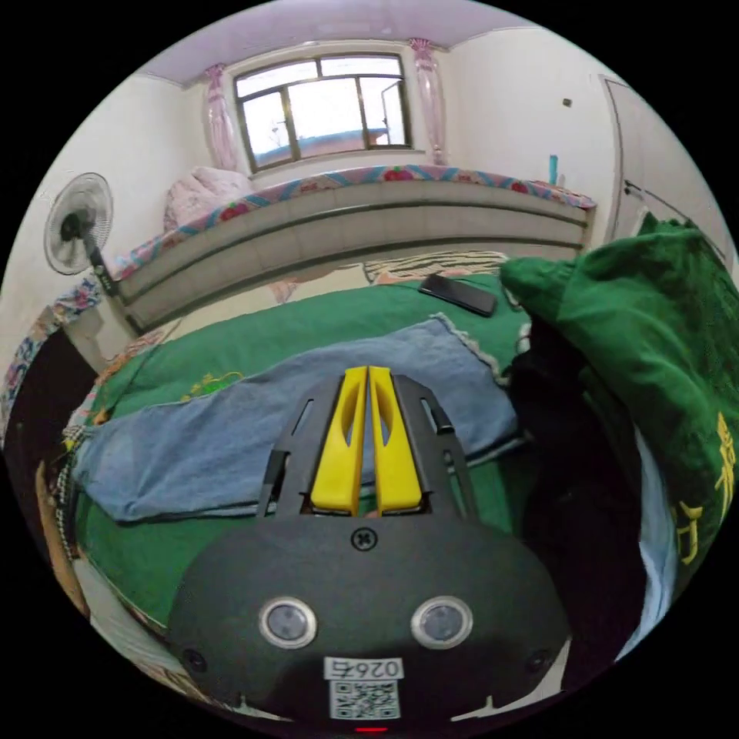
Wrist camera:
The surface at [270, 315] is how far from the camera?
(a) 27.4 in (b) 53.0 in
(a)
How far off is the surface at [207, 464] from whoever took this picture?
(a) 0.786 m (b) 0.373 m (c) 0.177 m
(b)
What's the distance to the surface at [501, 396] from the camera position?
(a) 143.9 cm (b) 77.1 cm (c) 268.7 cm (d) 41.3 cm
(d)
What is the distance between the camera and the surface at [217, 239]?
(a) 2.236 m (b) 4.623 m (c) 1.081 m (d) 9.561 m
(c)
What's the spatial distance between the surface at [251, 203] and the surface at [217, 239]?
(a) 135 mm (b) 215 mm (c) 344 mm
(c)
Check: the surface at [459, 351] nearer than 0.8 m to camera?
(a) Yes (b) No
(a)
